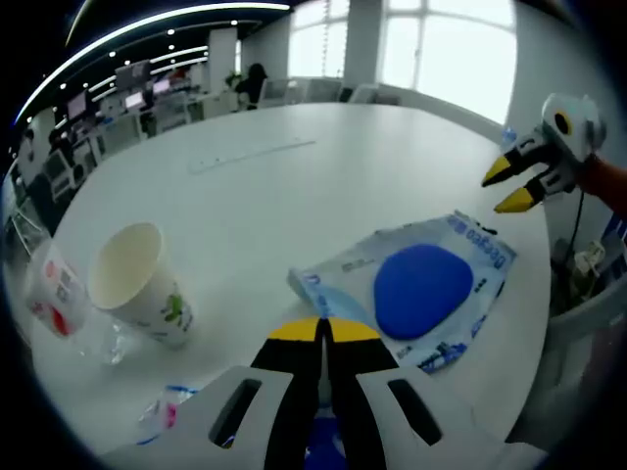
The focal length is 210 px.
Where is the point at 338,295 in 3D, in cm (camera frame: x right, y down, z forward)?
(1.2, 4.8, 14.8)

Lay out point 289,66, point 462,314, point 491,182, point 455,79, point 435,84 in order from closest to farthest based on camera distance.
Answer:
1. point 462,314
2. point 491,182
3. point 455,79
4. point 435,84
5. point 289,66

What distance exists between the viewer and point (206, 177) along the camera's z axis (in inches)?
12.45

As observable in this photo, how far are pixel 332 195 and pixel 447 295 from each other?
0.197 m

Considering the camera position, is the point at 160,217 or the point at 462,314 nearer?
the point at 462,314

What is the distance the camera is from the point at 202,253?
194 millimetres

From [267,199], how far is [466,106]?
242.1cm

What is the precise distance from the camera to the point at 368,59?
2072 mm

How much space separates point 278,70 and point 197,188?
4.908 m

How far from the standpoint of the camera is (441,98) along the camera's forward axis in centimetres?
172.4

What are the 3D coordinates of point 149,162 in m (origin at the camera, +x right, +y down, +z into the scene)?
(-0.471, -0.185, 0.399)

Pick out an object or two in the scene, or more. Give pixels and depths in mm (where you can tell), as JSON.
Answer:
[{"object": "white worktop", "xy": [294, 186], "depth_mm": 300}, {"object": "tilted paper cup", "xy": [137, 284]}, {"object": "clear plastic cup", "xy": [54, 294]}]

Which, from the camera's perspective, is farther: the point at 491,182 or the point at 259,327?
the point at 491,182

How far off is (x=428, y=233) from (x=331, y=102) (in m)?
2.508

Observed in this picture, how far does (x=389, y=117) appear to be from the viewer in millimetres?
849

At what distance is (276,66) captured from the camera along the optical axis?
358.2cm

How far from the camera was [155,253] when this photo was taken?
0.321ft

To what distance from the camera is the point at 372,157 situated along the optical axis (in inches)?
16.28
